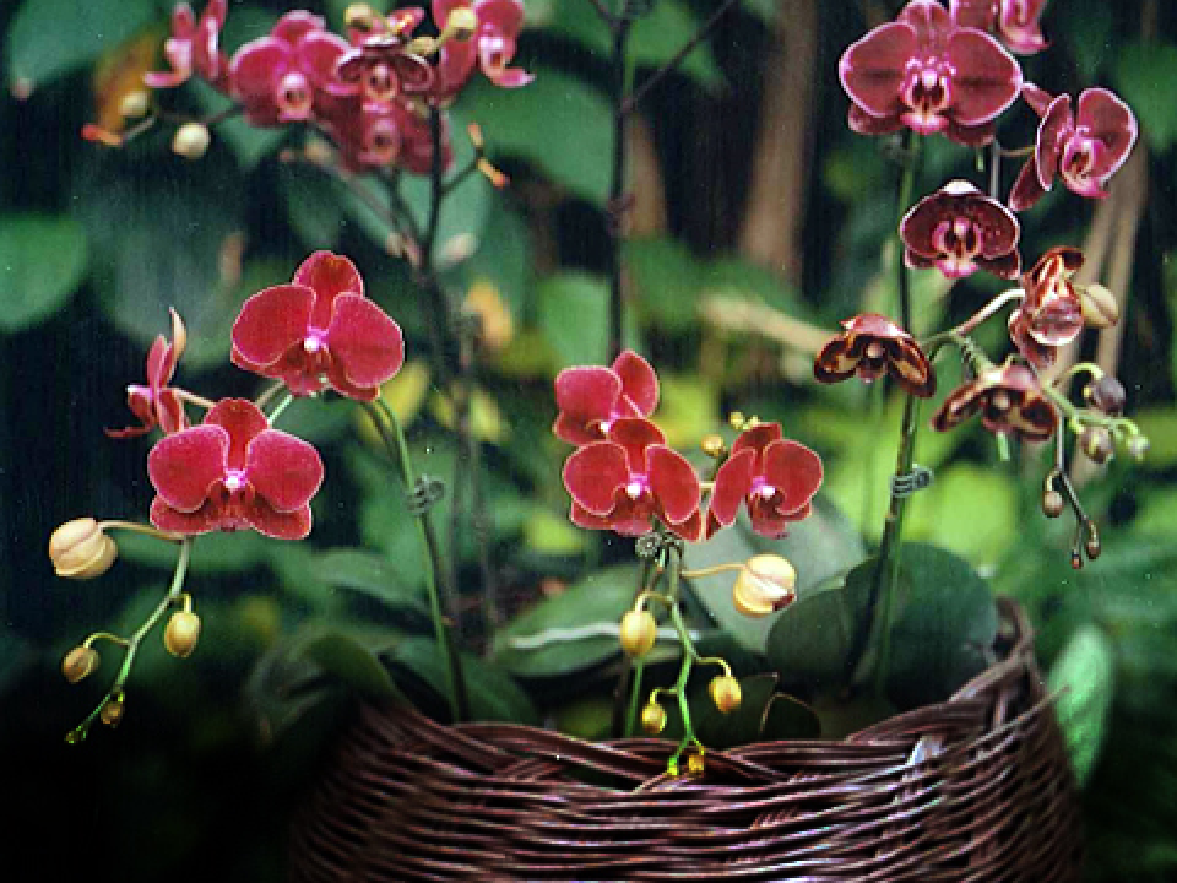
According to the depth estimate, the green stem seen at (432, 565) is 33.1 inches from the camera.
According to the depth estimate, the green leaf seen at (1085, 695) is 36.8 inches from the camera.
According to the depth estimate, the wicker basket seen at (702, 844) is 31.3 inches from the camera.
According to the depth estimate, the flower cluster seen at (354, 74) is 32.6 inches from the camera.
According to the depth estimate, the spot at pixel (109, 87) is 36.8 inches from the camera.
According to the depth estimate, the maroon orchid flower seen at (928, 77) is 31.6 inches from the camera.
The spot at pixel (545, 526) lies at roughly 38.1 inches from the camera.
